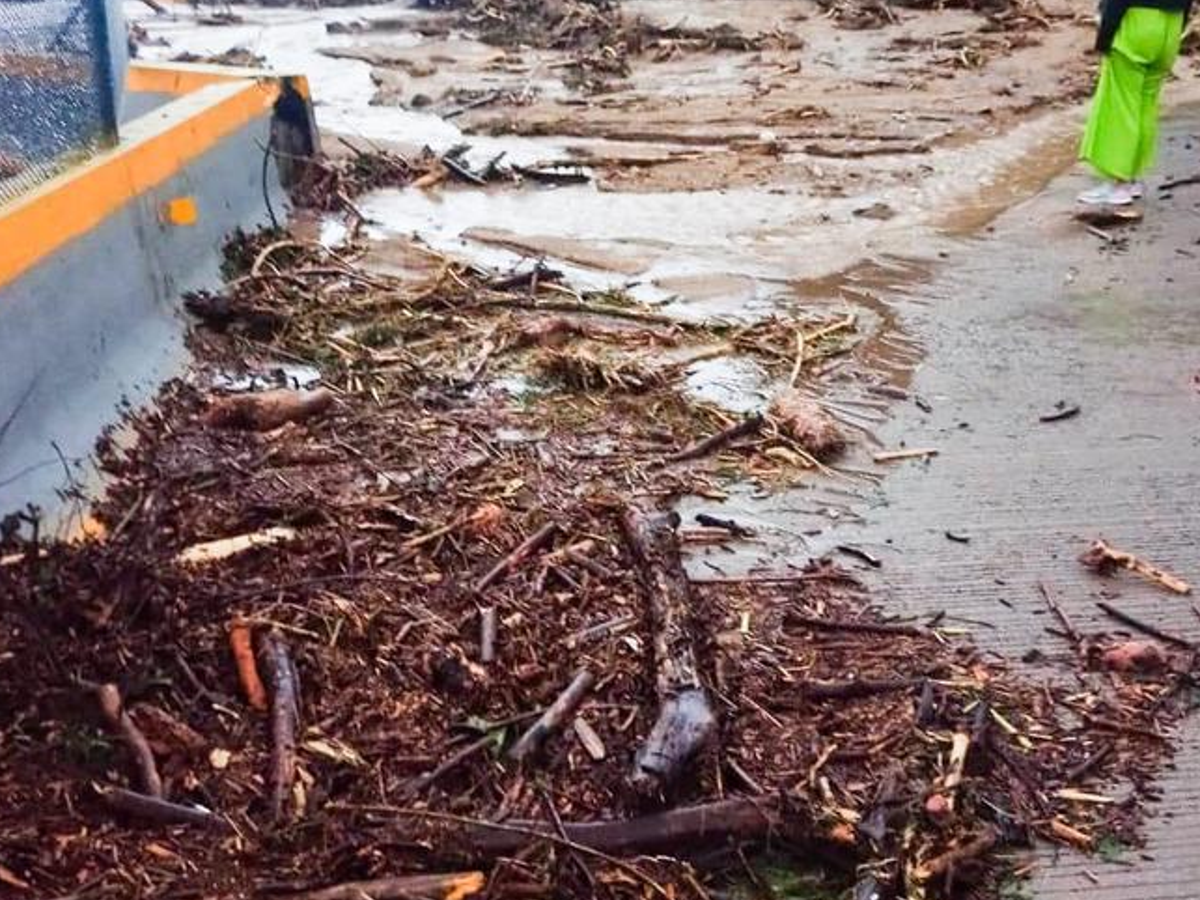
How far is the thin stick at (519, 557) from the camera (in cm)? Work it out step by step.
Edge pixels: (472, 593), (558, 524)
True size ≈ 29.5 cm
Apparent size = √((558 − 472)² + (593 − 524)²) = 110 px
Focal length ≈ 1500 px
Depth = focal length × true size / apparent size = 1500 × 29.5 / 110 = 402.3 cm
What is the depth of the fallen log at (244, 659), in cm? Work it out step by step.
Edge pixels: (238, 618), (260, 712)
True size ≈ 21.9 cm
Apparent size = √((260 − 238)² + (712 − 618)²) = 97 px
Depth = focal length × true size / apparent size = 1500 × 21.9 / 97 = 338.7 cm
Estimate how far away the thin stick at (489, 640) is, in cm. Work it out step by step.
Edge pixels: (489, 607), (488, 665)
True size ≈ 13.7 cm
Apparent size = √((489 − 488)² + (665 − 607)²) = 58 px
Depth = focal length × true size / apparent size = 1500 × 13.7 / 58 = 354.3 cm
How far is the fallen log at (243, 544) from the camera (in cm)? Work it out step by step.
Edge pixels: (177, 561), (296, 534)
True size ≈ 32.7 cm
Apparent size = √((296 − 177)² + (561 − 534)²) = 122 px
Depth = focal length × true size / apparent size = 1500 × 32.7 / 122 = 402.0 cm
